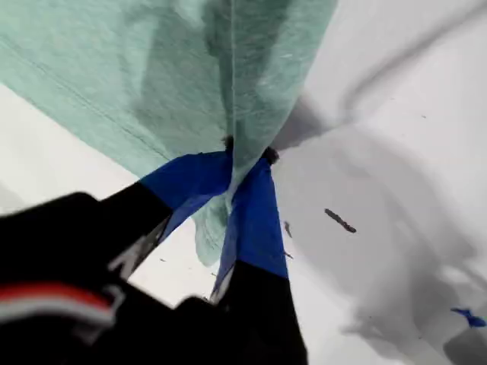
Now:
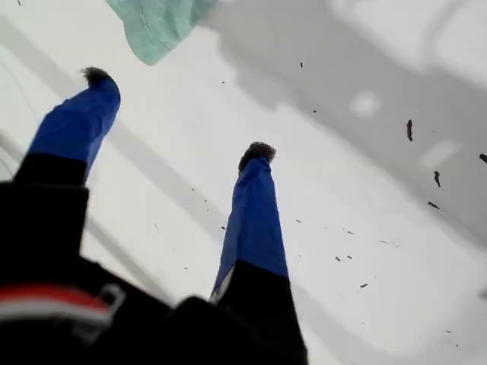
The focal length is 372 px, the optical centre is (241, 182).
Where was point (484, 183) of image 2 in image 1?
[333, 236]
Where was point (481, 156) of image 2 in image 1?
[326, 211]
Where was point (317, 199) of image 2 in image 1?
[181, 241]
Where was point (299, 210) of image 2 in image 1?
[166, 250]
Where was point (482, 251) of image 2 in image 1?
[341, 294]
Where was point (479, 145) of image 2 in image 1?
[323, 202]
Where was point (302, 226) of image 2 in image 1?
[173, 265]
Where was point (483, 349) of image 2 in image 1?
out of view
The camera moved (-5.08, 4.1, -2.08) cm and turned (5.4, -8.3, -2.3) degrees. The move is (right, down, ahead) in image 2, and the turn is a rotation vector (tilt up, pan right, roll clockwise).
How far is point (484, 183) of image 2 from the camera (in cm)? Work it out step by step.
In image 1: (333, 236)
Lens distortion: small
Without the rotation = (333, 236) rotated by (-5.4, 8.3, 2.3) degrees = (392, 281)
Parallax in y = 281 - 183 = 98 px
Pixels from centre = 281 - 182 = 99 px
Depth = (focal length * move down - pixels from centre * move ahead) / parallax = (372 * 4.1 - 99 * (-2.08)) / 98 = (1525.2 - (-205.92)) / 98 = 1731.12 / 98 = 17.7 cm
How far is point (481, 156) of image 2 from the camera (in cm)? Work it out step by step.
In image 1: (326, 211)
Lens distortion: small
Without the rotation = (326, 211) rotated by (-5.4, 8.3, 2.3) degrees = (385, 254)
Parallax in y = 254 - 156 = 98 px
Pixels from centre = 254 - 182 = 72 px
Depth = (focal length * move down - pixels from centre * move ahead) / parallax = (372 * 4.1 - 72 * (-2.08)) / 98 = (1525.2 - (-149.76)) / 98 = 1674.96 / 98 = 17.1 cm
